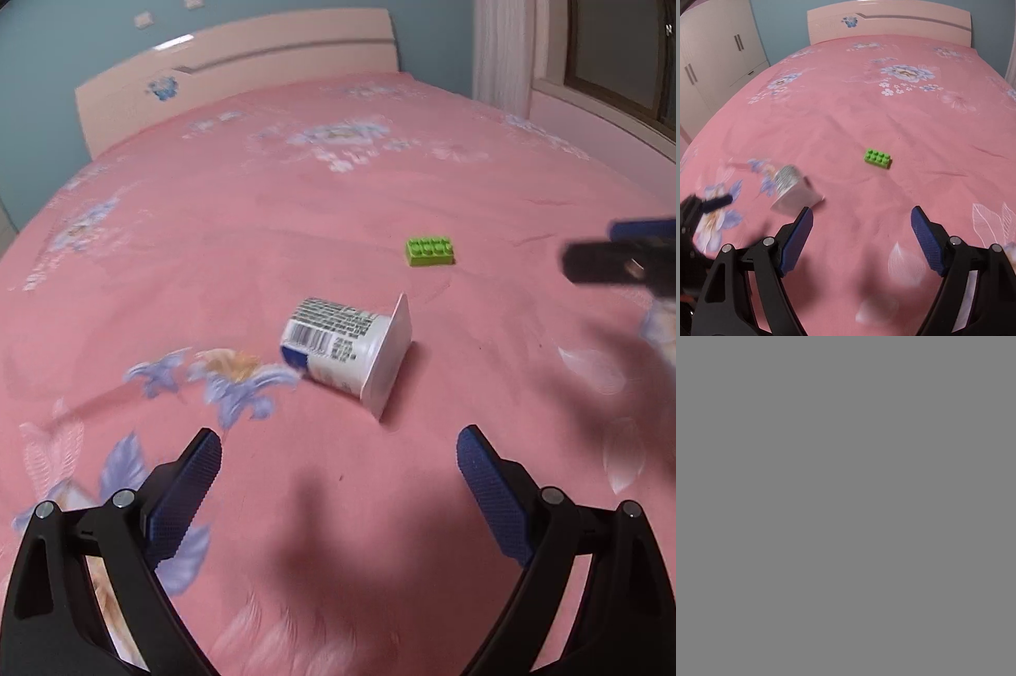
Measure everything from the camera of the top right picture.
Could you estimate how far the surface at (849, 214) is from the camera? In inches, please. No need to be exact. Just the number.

9

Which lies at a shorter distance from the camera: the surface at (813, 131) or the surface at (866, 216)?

surface at (866, 216)

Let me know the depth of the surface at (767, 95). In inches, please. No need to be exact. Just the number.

23

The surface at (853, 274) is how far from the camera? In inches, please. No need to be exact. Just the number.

7

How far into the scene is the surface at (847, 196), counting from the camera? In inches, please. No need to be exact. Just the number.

10

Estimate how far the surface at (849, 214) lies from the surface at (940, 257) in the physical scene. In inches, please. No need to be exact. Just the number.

7

